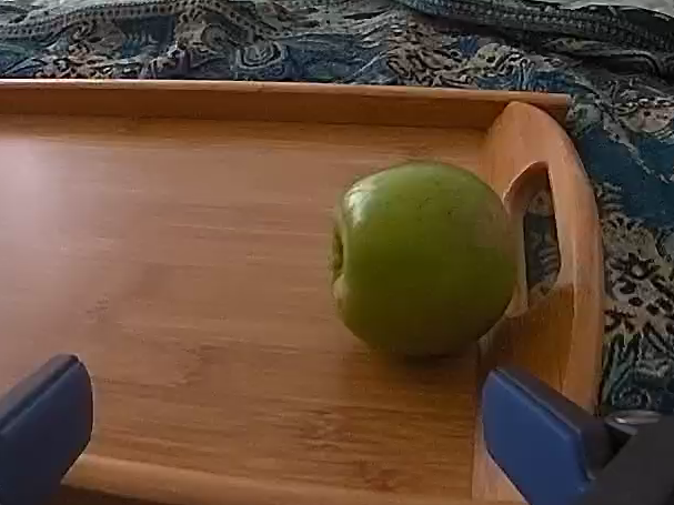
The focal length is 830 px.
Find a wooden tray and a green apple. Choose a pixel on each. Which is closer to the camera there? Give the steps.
Wooden tray: pixel (142, 228), depth ≈ 32.6 cm
Green apple: pixel (420, 238), depth ≈ 22.5 cm
Comparison: 22.5 < 32.6
Answer: green apple
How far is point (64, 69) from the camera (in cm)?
50.1
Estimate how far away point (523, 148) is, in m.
0.33
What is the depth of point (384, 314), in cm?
23.0
